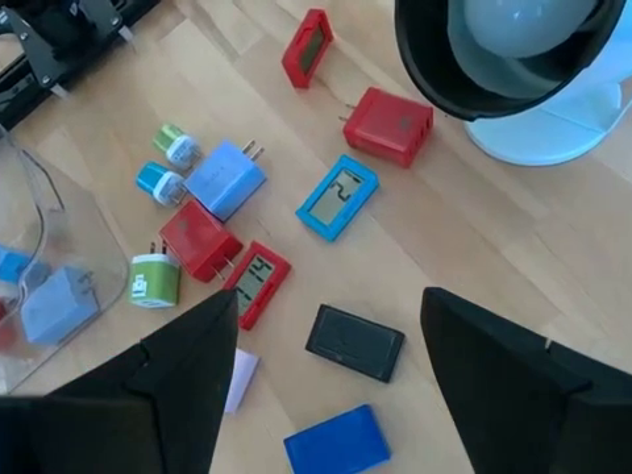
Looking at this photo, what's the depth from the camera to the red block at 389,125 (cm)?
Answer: I'd estimate 32.9 centimetres.
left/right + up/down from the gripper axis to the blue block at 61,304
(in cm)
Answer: Shift 21.3 centimetres left and 13.0 centimetres down.
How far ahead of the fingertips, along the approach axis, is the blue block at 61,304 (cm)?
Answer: About 22.7 centimetres.
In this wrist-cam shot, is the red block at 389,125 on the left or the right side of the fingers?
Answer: Right for the red block at 389,125.
